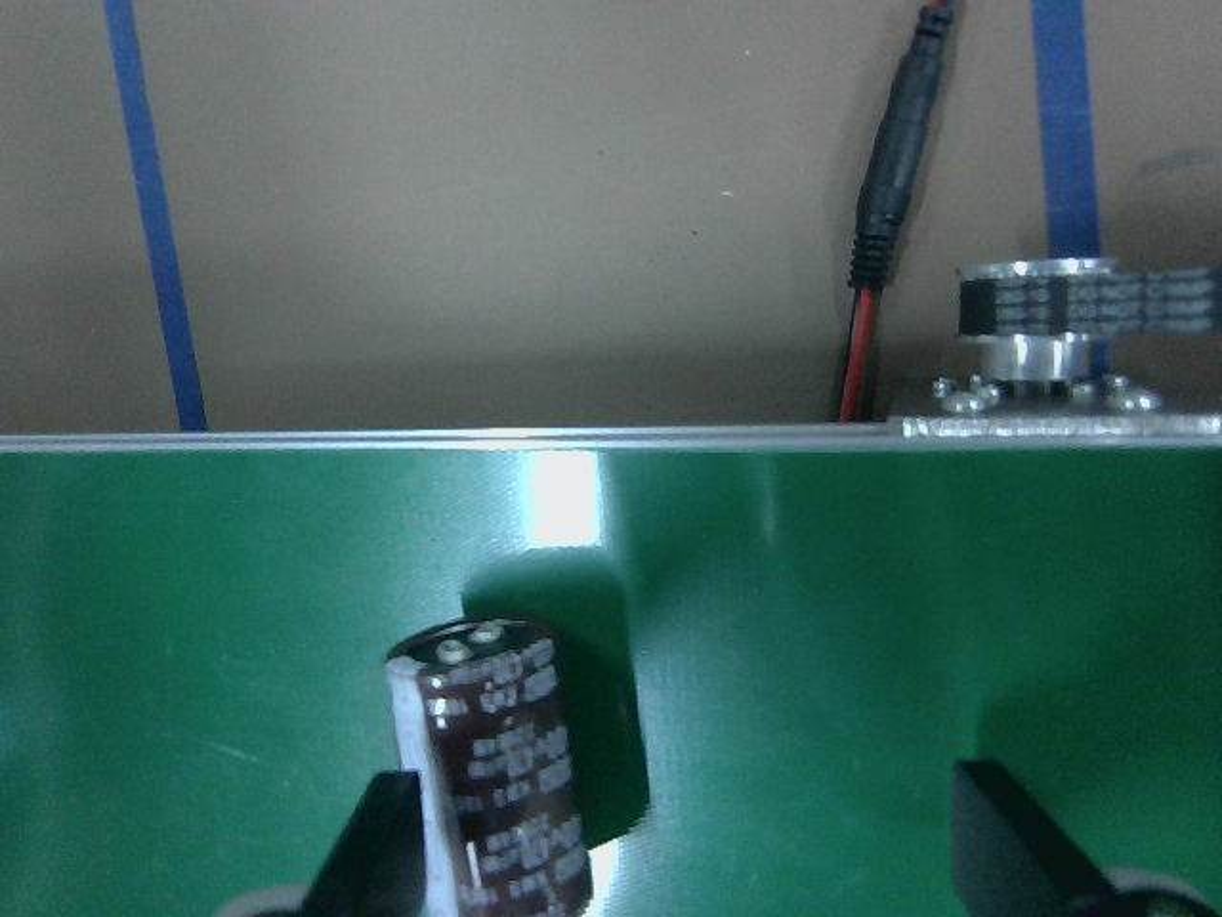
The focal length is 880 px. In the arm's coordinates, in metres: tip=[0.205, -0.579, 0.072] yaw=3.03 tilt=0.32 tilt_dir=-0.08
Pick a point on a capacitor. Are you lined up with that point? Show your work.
Capacitor: at (482, 730)
Where the gripper would land: (689, 771)
Offset right in the image ~ -0.033 m
Offset up in the image ~ 0.012 m
Image right, in the arm's axes = (cos(yaw), sin(yaw)) = (cos(3.03), sin(3.03)) = (-0.994, 0.111)
Image up, in the arm's axes = (-sin(yaw), cos(yaw)) = (-0.111, -0.994)
Move = offset right * image right + offset up * image up = -0.033 * (-0.994, 0.111) + 0.012 * (-0.111, -0.994) = (0.031, -0.016) m
Target = tip + move = (0.205, -0.579) + (0.031, -0.016) = (0.236, -0.595) m
Length of the move = sqrt(0.031**2 + (-0.016)**2) = 0.035 m
Lined up (within 0.02 m)? 0.035 >= 0.02, so no
